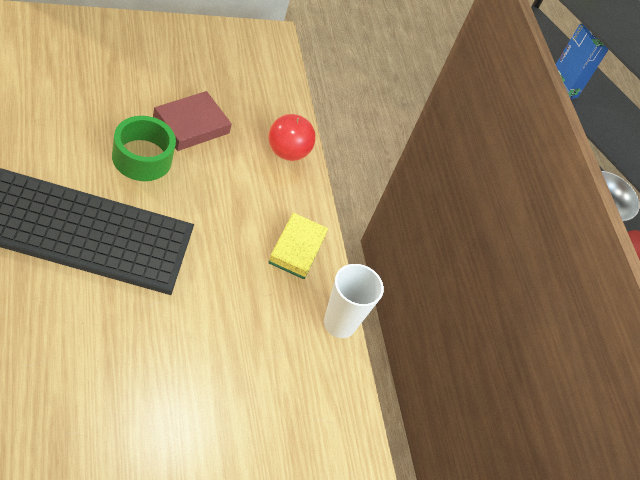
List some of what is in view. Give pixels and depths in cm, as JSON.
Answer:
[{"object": "box", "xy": [193, 119], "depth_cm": 157.4}, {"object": "keyboard", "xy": [91, 232], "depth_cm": 140.5}]

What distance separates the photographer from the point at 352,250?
2469 mm

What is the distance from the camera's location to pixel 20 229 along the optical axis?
1.378 metres

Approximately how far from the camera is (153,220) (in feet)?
4.741

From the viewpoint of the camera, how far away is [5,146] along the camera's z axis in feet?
4.856

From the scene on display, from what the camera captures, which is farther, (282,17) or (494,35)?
(282,17)

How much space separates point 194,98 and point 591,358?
2.513 feet

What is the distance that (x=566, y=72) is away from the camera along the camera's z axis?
2315 mm

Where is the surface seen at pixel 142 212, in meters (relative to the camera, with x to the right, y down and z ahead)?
(-0.268, -0.042, 1.449)

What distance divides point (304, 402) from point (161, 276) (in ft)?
0.905

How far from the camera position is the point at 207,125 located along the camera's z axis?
1.574 m

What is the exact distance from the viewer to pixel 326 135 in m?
2.689

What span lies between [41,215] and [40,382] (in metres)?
0.264

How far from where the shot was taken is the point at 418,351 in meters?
2.124

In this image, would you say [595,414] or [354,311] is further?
[595,414]

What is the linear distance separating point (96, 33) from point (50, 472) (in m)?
0.806

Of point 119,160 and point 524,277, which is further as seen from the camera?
point 524,277

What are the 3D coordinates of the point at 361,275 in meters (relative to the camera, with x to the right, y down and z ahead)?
(0.060, 0.051, 1.388)
